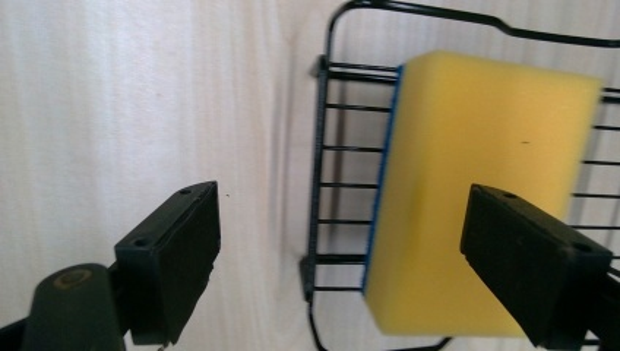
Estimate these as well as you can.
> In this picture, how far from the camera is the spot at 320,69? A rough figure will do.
6 inches.
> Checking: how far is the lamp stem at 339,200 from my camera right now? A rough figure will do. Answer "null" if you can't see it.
null
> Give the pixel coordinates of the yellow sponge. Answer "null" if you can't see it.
436,185
